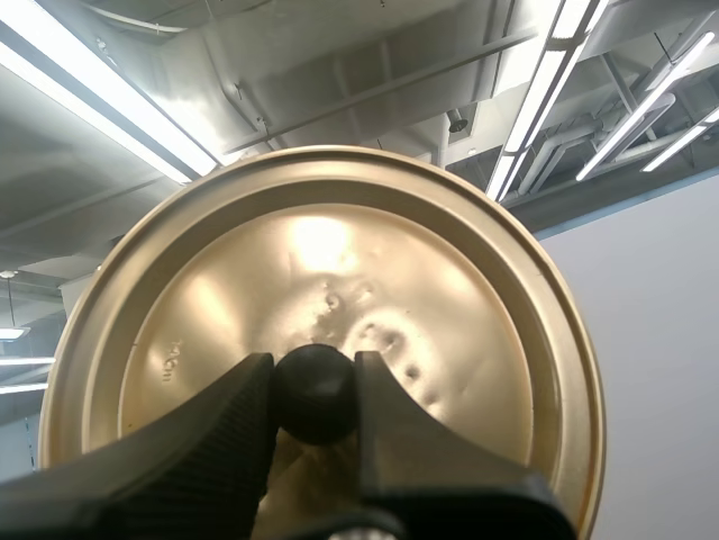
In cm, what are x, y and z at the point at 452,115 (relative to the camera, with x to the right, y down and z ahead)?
(63.4, -114.5, 326.0)

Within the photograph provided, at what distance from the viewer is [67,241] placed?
10.103ft

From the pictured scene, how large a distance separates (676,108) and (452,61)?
321.7 cm

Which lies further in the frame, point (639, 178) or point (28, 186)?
point (639, 178)

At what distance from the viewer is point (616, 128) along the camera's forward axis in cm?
402.8

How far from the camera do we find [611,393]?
0.496m

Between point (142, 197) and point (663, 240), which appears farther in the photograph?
point (142, 197)

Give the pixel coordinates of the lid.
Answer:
(372, 259)

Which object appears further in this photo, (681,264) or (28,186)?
(28,186)

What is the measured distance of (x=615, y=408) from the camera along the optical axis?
0.494 meters

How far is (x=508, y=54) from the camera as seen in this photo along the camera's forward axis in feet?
8.250

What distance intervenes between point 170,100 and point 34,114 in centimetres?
59.5

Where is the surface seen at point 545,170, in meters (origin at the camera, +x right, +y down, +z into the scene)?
(1.942, -1.070, 4.747)

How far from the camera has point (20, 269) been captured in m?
3.543

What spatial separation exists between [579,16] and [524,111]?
3.100 ft

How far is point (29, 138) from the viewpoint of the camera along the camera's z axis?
7.032ft

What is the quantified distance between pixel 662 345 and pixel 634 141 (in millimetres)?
4744

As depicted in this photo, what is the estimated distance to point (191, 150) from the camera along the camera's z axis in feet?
7.272
